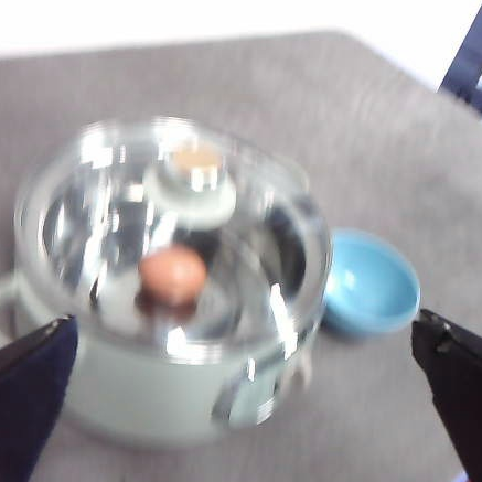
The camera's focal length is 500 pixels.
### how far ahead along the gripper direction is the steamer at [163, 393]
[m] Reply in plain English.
For the fingertips to be even with the steamer at [163, 393], the arm must advance 0.156m.

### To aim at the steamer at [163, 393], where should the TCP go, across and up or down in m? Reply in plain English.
The alignment correction needed for the steamer at [163, 393] in the gripper frame is 0.055m to the left and 0.147m down.

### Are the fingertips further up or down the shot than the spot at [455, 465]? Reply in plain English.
The fingertips are further up in the shot.

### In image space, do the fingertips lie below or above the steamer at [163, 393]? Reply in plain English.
The fingertips appear above the steamer at [163, 393] in the shot.

